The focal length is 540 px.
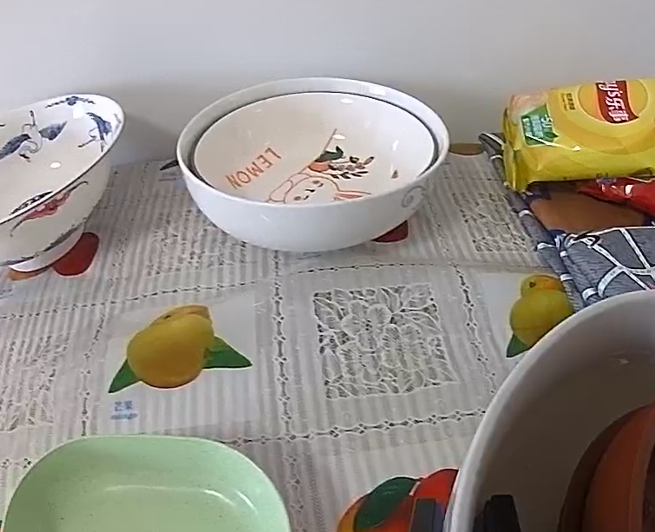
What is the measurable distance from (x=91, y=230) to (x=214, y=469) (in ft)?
0.888

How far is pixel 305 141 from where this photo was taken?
0.462 metres

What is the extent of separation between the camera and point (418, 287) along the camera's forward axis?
35.4 cm

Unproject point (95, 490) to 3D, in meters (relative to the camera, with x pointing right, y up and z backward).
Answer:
(-0.124, -0.104, -0.237)

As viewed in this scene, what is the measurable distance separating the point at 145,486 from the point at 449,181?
0.349m

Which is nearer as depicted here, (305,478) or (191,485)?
(191,485)

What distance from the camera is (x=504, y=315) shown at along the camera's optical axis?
1.128 feet

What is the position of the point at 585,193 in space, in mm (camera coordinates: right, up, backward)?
(225, 73, -438)

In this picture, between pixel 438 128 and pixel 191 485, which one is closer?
pixel 191 485

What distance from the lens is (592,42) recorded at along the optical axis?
474 millimetres

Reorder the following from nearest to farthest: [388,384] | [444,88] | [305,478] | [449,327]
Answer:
[305,478], [388,384], [449,327], [444,88]

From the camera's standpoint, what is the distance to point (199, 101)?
0.479 m

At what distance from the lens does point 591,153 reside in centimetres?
39.2

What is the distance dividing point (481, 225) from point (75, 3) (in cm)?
41.0

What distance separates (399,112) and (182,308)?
23.3 cm

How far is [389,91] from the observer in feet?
1.458

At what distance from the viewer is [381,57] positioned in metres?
0.477

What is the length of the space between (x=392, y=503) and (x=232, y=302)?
0.166 metres

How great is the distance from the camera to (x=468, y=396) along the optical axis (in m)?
0.298

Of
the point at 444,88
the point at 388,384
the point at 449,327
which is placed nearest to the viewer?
the point at 388,384

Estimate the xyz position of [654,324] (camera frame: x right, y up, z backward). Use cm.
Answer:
(7.3, -1.1, -10.4)

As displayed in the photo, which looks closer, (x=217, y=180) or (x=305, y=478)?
(x=305, y=478)

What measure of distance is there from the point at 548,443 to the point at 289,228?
250 mm
